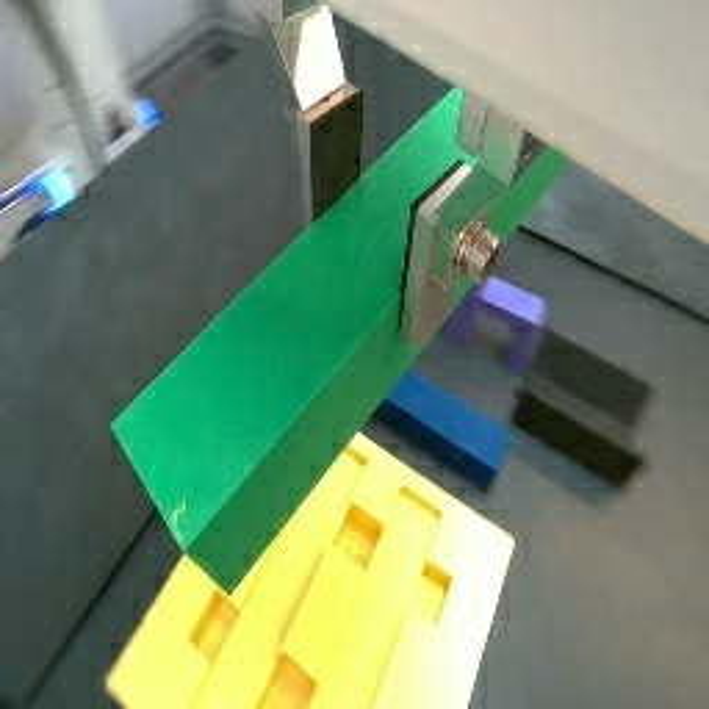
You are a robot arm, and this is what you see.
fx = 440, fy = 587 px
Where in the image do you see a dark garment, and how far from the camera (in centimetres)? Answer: I can't tell, because I don't see any dark garment.
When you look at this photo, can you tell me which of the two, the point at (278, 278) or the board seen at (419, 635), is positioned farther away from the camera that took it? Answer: the board seen at (419, 635)
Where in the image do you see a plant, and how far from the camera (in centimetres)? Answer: I can't answer that: there isn't a plant in the photo.
